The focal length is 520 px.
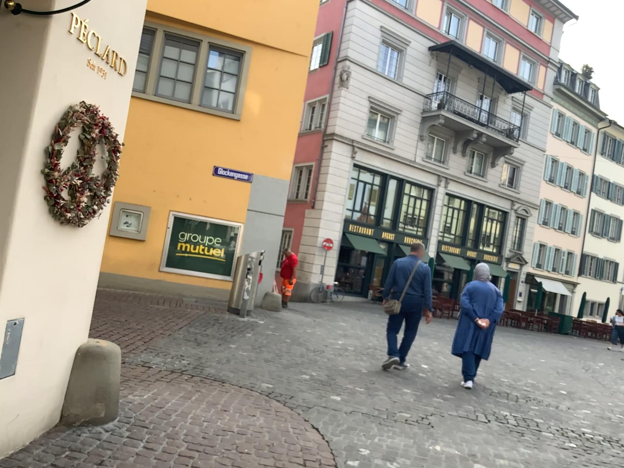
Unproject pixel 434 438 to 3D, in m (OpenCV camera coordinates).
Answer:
(0.98, 1.58, 4.05)

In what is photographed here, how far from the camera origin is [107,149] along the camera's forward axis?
10.1ft

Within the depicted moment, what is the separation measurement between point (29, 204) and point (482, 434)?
368 centimetres

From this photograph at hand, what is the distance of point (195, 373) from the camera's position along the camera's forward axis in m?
4.98

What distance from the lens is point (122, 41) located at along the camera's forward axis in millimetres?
3100

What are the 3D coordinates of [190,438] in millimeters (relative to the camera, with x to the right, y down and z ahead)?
(-748, 1307, 3346)

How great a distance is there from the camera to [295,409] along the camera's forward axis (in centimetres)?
441

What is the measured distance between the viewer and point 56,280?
284 cm

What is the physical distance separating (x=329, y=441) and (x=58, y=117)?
278 cm

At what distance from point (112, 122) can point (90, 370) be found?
5.03ft

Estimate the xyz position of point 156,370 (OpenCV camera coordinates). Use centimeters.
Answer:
(-140, 127, 486)

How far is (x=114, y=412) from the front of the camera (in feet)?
11.1

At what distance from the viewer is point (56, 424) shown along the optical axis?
311cm

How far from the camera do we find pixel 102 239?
3260 mm

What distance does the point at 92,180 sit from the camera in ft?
9.79
